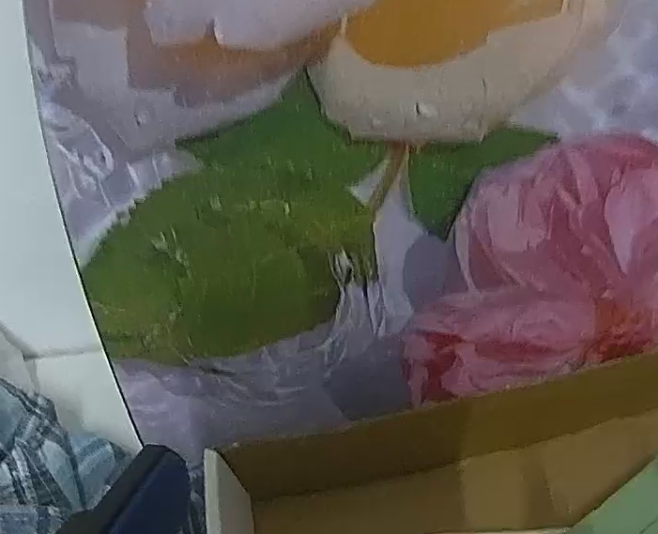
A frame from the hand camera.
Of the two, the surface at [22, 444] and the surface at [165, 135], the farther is the surface at [22, 444].
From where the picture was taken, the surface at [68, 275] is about 26 centimeters away.
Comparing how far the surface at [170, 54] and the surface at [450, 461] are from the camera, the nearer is the surface at [170, 54].
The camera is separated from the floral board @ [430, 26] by 15 centimeters.
